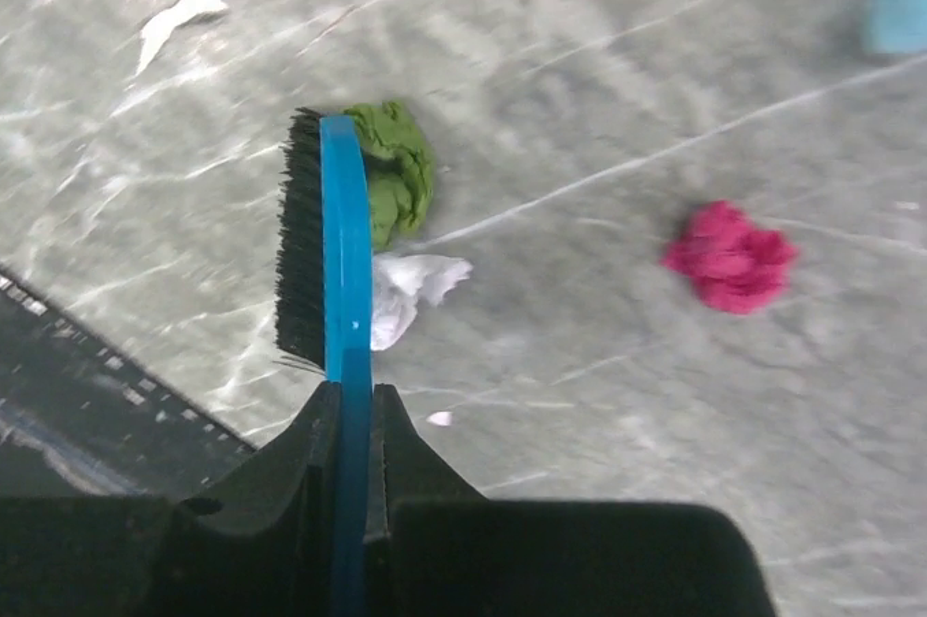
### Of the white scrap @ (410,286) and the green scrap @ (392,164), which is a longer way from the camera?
The white scrap is further.

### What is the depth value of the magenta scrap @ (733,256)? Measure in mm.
Somewhere near 198 millimetres.

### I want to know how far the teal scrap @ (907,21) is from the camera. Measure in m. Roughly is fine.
Somewhere near 0.17 metres.

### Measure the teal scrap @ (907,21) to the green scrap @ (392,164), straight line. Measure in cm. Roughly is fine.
Estimated: 15 centimetres.

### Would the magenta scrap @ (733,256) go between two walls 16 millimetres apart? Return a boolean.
False

